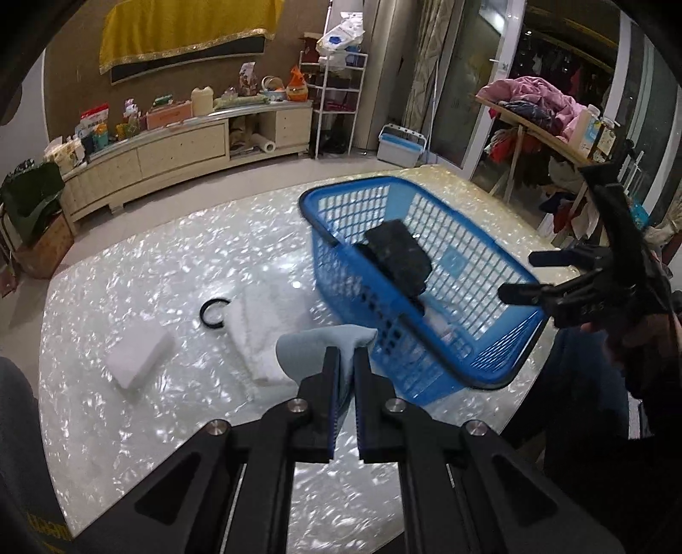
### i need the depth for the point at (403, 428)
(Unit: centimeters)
6.7 cm

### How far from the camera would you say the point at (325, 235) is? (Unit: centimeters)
23.0 cm

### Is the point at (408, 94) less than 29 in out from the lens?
no

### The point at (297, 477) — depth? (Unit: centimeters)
19.9 cm

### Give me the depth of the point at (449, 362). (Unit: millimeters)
158 mm

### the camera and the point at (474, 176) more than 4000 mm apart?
no

